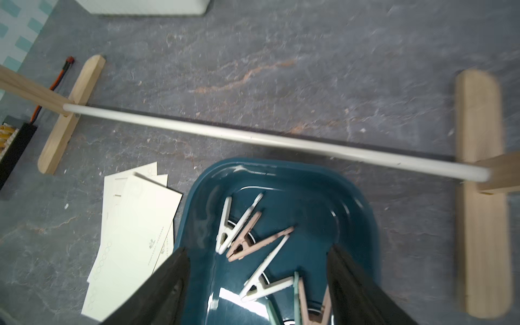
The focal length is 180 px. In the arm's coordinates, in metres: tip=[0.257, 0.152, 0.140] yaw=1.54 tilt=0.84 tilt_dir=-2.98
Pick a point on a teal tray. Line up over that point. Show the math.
Teal tray: pixel (311, 200)
Where the gripper would land: (278, 245)
Gap right in the image ~ 0.040 m
Gap up in the image ~ 0.045 m
Image right, in the arm's axes = (cos(yaw), sin(yaw)) = (cos(1.54), sin(1.54)) = (0.031, 1.000)
Image up, in the arm's axes = (-sin(yaw), cos(yaw)) = (-1.000, 0.031)
Move = gap right * image right + gap up * image up = 0.040 * (0.031, 1.000) + 0.045 * (-1.000, 0.031) = (-0.044, 0.041) m
Goal = tip + move = (0.257, 0.152) + (-0.044, 0.041) = (0.213, 0.193) m
Length of the move = sqrt((-0.044)**2 + 0.041**2) = 0.060 m
Lined up before the move (within 0.02 m)? 0.060 >= 0.02, so no
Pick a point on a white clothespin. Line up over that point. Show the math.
White clothespin: pixel (248, 295)
Where the gripper would land: (278, 245)
Gap right in the image ~ -0.035 m
Gap up in the image ~ -0.047 m
Image right, in the arm's axes = (cos(yaw), sin(yaw)) = (cos(1.54), sin(1.54)) = (0.031, 1.000)
Image up, in the arm's axes = (-sin(yaw), cos(yaw)) = (-1.000, 0.031)
Move = gap right * image right + gap up * image up = -0.035 * (0.031, 1.000) + (-0.047) * (-1.000, 0.031) = (0.046, -0.036) m
Goal = tip + move = (0.257, 0.152) + (0.046, -0.036) = (0.303, 0.116) m
Length of the move = sqrt(0.046**2 + (-0.036)**2) = 0.058 m
Lined up before the move (within 0.02 m)? 0.058 >= 0.02, so no
